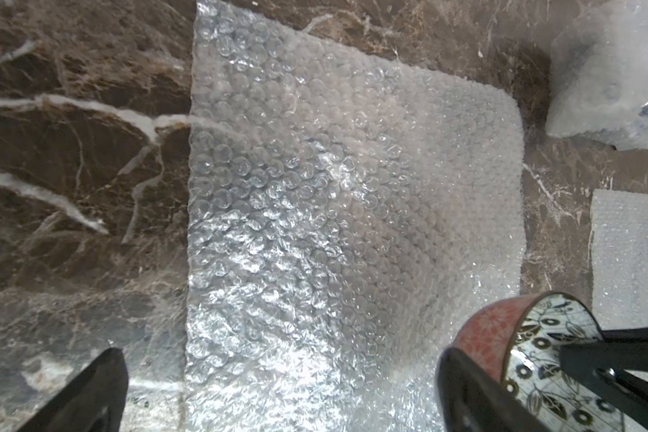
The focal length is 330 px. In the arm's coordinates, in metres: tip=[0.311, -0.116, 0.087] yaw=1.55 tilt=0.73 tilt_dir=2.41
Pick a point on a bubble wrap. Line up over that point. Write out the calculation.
Bubble wrap: pixel (356, 240)
Going straight down, the gripper lands at: (201, 300)
Error right in the picture ~ 0.101 m
Error up in the picture ~ 0.021 m
Picture right, in the arm's axes = (cos(yaw), sin(yaw)) = (cos(1.55), sin(1.55)) = (0.021, 1.000)
Picture up, in the arm's axes = (-sin(yaw), cos(yaw)) = (-1.000, 0.021)
Move = error right * picture right + error up * picture up = 0.101 * (0.021, 1.000) + 0.021 * (-1.000, 0.021) = (-0.019, 0.101) m
Goal = tip + move = (0.311, -0.116) + (-0.019, 0.101) = (0.292, -0.015) m
Length of the move = sqrt((-0.019)**2 + 0.101**2) = 0.103 m
Lined up to begin with (within 0.02 m)? 0.103 >= 0.02, so no
